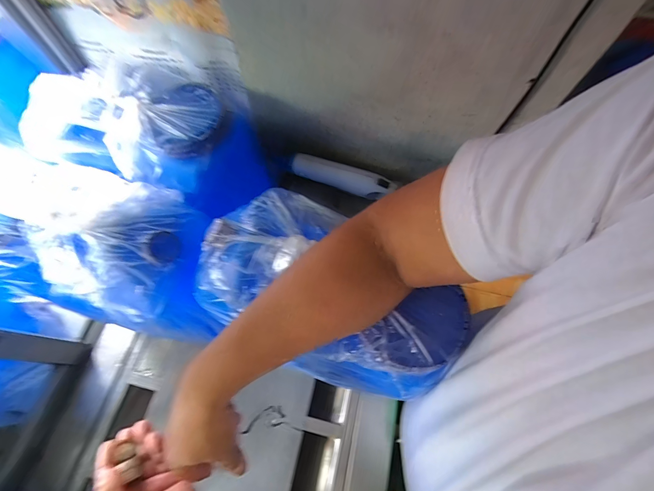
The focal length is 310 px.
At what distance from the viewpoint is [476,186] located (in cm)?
21.5

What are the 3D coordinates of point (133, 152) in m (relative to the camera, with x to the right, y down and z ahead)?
(-0.278, -0.133, 0.443)

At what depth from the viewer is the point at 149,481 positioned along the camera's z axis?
1.103 ft

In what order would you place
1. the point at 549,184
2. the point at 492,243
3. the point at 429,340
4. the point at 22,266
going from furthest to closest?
the point at 22,266 → the point at 429,340 → the point at 492,243 → the point at 549,184

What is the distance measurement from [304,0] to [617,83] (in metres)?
0.306

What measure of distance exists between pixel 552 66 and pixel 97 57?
0.665m

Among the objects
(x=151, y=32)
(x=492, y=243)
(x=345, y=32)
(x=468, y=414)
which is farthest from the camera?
(x=151, y=32)

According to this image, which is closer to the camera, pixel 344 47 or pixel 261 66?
pixel 344 47

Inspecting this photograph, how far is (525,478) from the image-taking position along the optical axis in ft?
0.642

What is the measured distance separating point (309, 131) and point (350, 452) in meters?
0.617

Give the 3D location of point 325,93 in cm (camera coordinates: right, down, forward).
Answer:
(-0.2, -21.4, 43.5)

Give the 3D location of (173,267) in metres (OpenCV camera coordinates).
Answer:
(-0.186, 0.027, 0.375)

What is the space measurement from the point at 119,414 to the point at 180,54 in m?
0.706

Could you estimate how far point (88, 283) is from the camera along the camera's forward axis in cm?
35.3

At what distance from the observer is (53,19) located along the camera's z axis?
46.8 cm

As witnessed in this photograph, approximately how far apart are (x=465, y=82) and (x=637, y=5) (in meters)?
0.153

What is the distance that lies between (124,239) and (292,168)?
0.298 meters

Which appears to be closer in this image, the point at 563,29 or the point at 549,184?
the point at 549,184

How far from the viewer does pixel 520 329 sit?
0.691ft

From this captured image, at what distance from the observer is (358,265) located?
0.259 meters

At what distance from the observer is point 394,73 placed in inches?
15.62

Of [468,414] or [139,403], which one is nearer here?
[468,414]

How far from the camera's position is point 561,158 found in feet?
0.559
